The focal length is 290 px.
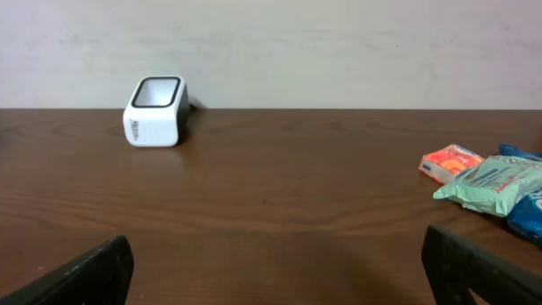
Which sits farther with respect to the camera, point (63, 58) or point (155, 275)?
point (63, 58)

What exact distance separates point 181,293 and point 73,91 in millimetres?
565

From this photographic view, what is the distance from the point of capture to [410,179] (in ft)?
1.323

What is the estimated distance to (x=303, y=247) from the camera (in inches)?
12.00

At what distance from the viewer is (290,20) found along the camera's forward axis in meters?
0.531

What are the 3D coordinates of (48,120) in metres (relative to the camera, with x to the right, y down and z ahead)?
(-0.462, -0.066, 0.594)

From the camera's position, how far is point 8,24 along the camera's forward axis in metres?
0.557

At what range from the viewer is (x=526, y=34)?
0.528 metres

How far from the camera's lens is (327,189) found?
38.7cm

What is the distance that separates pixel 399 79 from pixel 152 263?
1.779 ft

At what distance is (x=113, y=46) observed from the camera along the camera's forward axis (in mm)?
570

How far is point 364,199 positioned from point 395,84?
32.3 cm

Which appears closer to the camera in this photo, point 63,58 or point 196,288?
point 196,288

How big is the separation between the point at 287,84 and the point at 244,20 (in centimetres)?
14.5

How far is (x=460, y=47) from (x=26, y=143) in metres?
0.820

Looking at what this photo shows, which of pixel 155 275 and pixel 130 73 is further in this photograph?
pixel 130 73

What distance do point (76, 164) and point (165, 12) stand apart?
31.2 centimetres

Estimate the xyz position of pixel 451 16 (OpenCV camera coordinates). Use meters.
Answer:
(0.328, -0.247, 0.517)

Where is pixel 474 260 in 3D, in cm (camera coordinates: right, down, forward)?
(5.2, 2.7, 7.2)

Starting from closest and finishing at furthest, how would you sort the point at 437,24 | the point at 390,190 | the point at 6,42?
1. the point at 390,190
2. the point at 437,24
3. the point at 6,42

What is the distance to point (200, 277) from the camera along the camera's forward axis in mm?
277

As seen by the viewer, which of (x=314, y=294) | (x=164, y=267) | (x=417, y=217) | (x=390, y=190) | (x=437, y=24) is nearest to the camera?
(x=314, y=294)

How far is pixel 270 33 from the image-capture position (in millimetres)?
545
